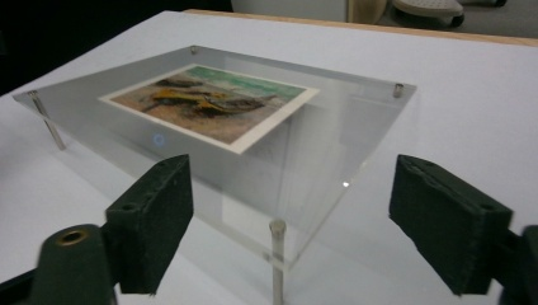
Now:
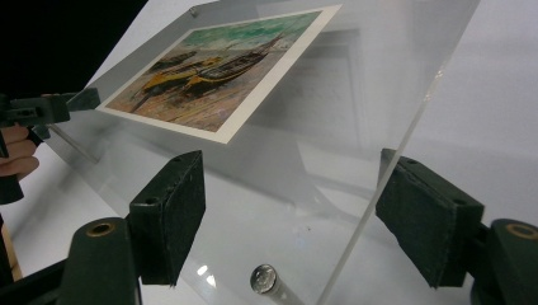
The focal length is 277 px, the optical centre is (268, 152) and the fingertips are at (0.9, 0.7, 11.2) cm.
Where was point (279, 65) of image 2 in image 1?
[276, 115]
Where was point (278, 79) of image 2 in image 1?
[275, 124]
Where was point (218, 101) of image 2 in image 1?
[229, 125]
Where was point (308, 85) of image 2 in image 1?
[291, 136]
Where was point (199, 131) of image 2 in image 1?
[215, 141]
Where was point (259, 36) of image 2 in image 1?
[258, 90]
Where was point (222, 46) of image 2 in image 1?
[227, 87]
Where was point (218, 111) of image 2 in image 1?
[230, 131]
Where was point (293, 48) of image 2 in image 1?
[286, 107]
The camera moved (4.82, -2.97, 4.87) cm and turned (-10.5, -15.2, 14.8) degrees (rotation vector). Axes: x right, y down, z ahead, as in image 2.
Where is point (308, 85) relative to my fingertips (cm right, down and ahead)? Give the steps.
In image 1: (291, 136)
Lens distortion: small
With the camera's turn undone = (291, 136) rotated by (10.5, 15.2, -14.8) degrees = (357, 66)
Shift in x = 357 - 308 = 49 px
Pixels from centre = 357 - 268 = 89 px
Depth = (focal length · move right - pixels from centre · move ahead) / shift = (277 · 4.82 - 89 · 4.87) / 49 = (1335.14 - 433.43) / 49 = 901.71 / 49 = 18.4 cm
Right of the camera = (x - centre x) · depth / focal length = (308 - 268) · 18.4 / 277 = 2.7 cm
Down from the camera = (y - centre y) · depth / focal length = (85 - 152) · 18.4 / 277 = -4.5 cm
From the fingertips = (right, down, depth) - fingertips = (2.7, -4.5, 18.4) - (0.9, 0.7, 11.2) = (1.8, -5.2, 7.2) cm
Between the fingers? no
